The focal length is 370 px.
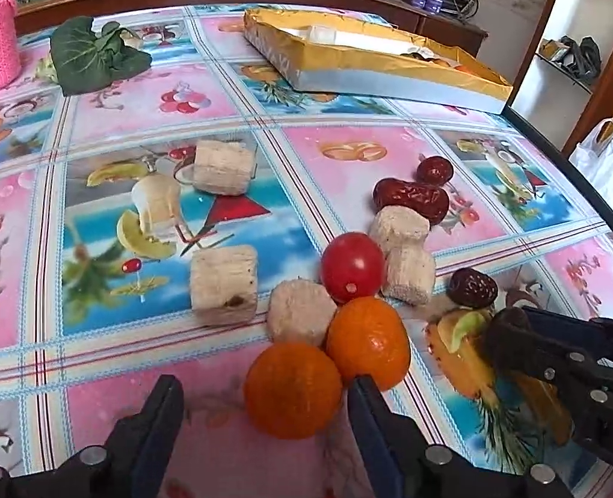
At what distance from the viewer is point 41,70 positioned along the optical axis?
9.90 inches

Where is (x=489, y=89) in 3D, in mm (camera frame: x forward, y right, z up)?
(365, 215, 188)

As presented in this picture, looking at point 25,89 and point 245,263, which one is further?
point 25,89

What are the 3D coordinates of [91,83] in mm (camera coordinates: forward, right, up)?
(261, -181, 151)

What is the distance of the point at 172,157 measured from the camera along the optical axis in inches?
8.29

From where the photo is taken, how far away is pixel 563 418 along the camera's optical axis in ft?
0.464

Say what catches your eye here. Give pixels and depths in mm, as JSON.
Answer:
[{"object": "round orange tangerine", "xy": [293, 391], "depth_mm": 105}]

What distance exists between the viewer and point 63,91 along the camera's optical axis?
25.3 cm

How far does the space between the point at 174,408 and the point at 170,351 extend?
0.041 m

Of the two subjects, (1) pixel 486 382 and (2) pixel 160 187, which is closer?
(1) pixel 486 382

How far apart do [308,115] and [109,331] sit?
21.5cm

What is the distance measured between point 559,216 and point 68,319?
1.188ft

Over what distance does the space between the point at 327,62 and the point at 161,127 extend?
14.8 cm

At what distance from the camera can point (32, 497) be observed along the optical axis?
4.9 centimetres

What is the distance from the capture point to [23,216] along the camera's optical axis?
0.525 feet

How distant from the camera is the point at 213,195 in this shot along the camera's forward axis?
0.639 feet

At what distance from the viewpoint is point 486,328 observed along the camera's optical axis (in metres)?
0.172

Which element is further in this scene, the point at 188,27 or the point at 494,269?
the point at 188,27
